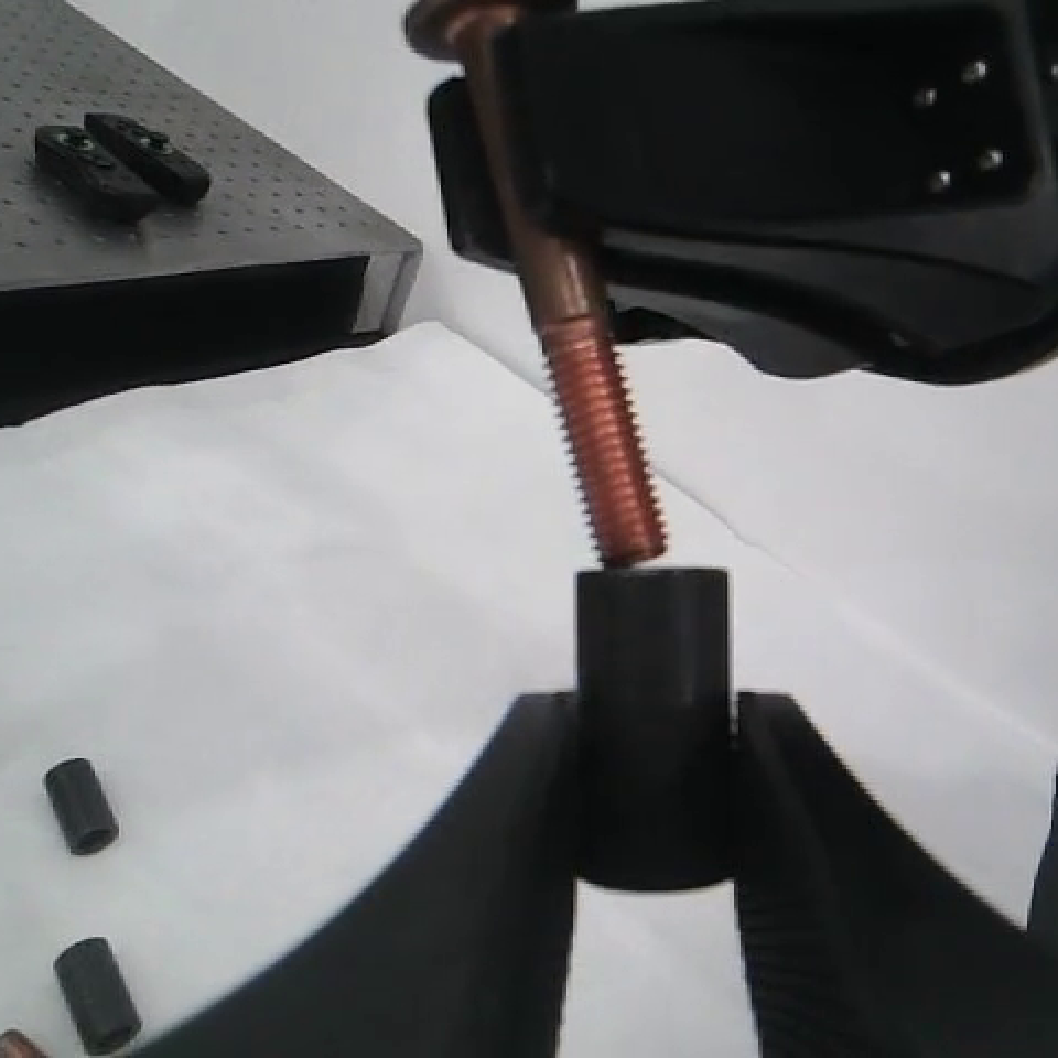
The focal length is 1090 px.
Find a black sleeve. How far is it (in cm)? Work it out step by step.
Pixel: (655, 730)
Edges: (655, 569), (655, 891)
Apparent span = 891 − 569 = 322 px
Physical span ≈ 3.2 cm
Depth = focal length × physical span / apparent span = 1090 × 3.2 / 322 = 10.8 cm
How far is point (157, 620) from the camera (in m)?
0.527
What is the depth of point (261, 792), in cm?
47.3
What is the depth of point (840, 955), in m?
0.069
